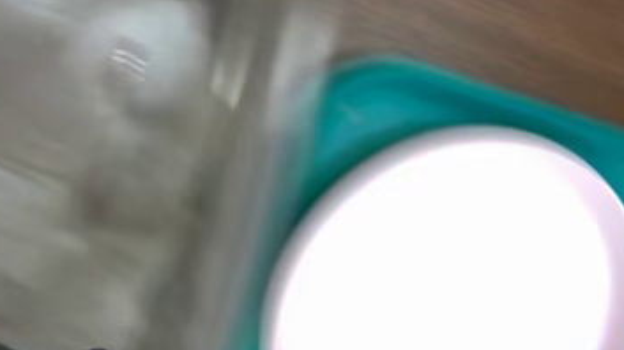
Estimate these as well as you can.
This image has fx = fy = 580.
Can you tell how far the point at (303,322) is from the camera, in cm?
Roughly 25.9 centimetres
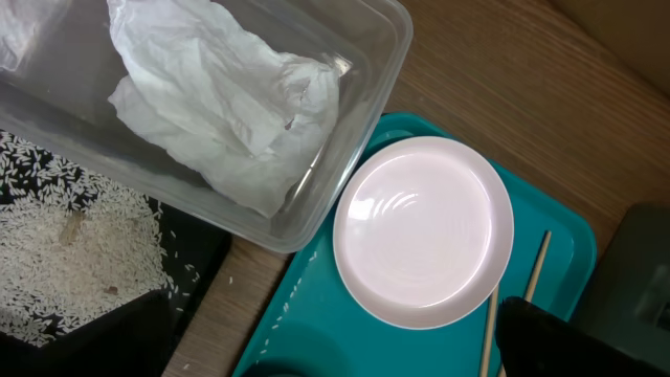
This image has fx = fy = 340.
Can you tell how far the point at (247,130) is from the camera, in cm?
Roughly 24.9 centimetres
